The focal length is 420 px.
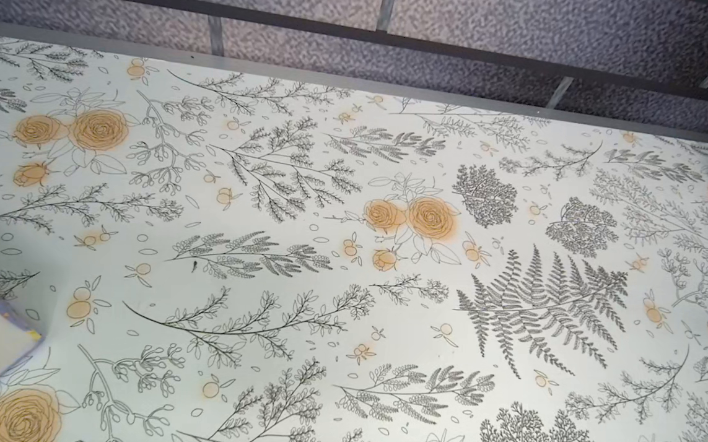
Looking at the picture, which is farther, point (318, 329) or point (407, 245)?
point (407, 245)

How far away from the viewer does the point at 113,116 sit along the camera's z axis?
33.5 cm

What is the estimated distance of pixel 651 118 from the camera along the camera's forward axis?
49.8 centimetres

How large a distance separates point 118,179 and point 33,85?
0.108m

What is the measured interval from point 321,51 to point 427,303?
0.842 feet

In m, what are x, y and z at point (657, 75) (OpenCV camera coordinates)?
(0.317, -0.139, 0.458)

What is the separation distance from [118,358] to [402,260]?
0.197 metres

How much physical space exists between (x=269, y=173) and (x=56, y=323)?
17.0 cm

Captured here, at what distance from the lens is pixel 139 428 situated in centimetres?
22.1

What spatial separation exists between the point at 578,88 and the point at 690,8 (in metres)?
0.103

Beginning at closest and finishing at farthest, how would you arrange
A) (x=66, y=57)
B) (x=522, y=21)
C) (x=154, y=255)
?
(x=154, y=255) < (x=66, y=57) < (x=522, y=21)

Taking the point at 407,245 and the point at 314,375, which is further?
the point at 407,245

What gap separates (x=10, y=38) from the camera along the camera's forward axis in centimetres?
35.6

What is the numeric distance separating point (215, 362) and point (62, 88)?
0.245 m

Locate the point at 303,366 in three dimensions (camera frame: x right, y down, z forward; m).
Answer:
(-0.032, 0.088, 0.257)

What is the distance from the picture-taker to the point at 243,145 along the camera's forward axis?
0.345 meters

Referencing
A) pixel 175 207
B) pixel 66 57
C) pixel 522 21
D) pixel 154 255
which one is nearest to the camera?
pixel 154 255

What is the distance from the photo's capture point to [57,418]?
0.217 m

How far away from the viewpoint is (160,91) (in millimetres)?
358

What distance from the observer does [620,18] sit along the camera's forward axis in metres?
0.413

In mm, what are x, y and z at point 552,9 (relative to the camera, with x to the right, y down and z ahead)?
(180, -175, 404)

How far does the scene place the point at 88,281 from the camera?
262 millimetres

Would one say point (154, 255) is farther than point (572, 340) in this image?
No
